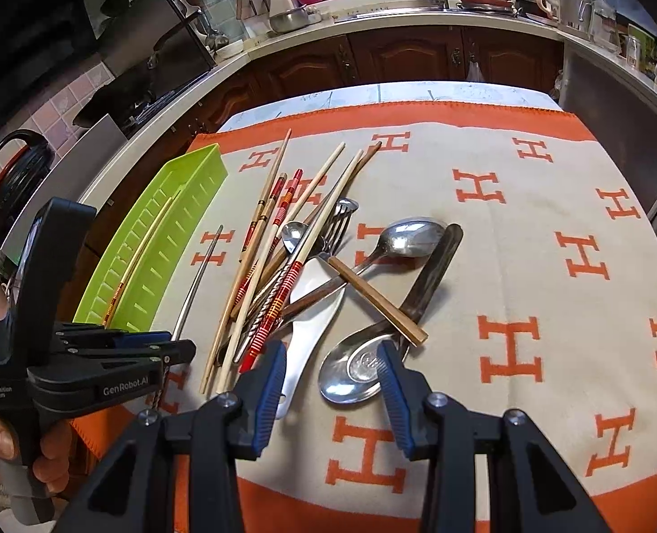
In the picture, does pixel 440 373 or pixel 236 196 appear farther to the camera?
pixel 236 196

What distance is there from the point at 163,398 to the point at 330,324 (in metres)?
0.160

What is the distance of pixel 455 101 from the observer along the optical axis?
1.090ft

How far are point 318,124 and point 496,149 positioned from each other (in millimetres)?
244

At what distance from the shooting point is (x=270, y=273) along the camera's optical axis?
0.223 meters

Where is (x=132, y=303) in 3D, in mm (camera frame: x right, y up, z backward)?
(-188, -34, -212)

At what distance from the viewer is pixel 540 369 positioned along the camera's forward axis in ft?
0.406

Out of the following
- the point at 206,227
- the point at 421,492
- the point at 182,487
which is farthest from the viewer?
the point at 206,227

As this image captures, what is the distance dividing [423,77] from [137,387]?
1023mm

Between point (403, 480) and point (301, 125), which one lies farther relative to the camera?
point (301, 125)

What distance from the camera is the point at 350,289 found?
7.69 inches

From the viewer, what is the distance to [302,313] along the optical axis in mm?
190

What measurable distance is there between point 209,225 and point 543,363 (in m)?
0.338

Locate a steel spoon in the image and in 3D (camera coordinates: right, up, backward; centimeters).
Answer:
[353,371], at (1.5, -6.3, -15.7)

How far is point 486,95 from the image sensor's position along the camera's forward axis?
32.8 cm

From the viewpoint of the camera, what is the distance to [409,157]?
26.3cm

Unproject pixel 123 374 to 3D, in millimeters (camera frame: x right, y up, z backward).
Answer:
(-107, -55, -105)

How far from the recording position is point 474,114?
0.951 ft
